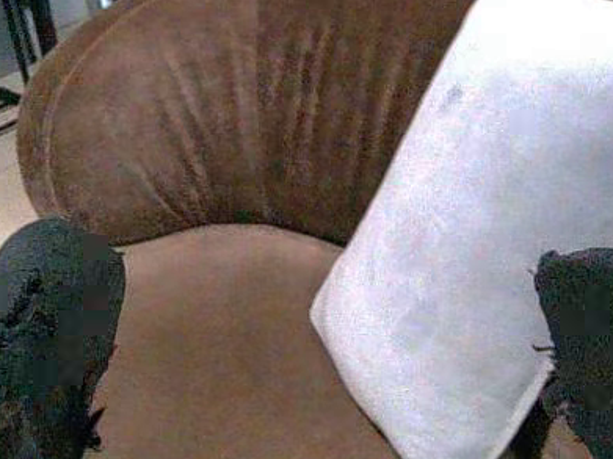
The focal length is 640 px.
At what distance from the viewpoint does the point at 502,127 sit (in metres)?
0.479

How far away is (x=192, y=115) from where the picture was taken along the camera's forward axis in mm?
831

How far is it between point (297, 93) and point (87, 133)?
27.1cm

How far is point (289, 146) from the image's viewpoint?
83.4 cm

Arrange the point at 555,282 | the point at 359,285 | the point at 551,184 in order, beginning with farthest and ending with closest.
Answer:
the point at 359,285 → the point at 551,184 → the point at 555,282

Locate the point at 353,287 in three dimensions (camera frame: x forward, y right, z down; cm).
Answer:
(59.8, 4.3, 5.4)

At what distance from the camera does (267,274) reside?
31.18 inches

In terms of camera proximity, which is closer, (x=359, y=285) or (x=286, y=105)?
(x=359, y=285)

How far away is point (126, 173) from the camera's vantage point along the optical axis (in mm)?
823

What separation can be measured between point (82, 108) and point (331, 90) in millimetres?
313

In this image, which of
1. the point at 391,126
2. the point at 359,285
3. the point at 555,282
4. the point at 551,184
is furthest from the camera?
the point at 391,126

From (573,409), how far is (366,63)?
27.71 inches

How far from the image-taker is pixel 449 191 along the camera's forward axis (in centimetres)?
50.8

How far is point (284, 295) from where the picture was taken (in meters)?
0.757

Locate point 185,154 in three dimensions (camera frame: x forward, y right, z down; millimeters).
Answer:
(846, -162, -101)

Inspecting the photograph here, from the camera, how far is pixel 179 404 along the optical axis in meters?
0.611

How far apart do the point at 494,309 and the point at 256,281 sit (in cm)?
35.8

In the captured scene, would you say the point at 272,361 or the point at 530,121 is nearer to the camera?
the point at 530,121

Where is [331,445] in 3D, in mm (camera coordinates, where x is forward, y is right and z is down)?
(582, 22, 194)

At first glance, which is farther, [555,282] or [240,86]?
[240,86]

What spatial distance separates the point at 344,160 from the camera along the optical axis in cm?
80.3

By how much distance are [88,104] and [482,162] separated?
514mm
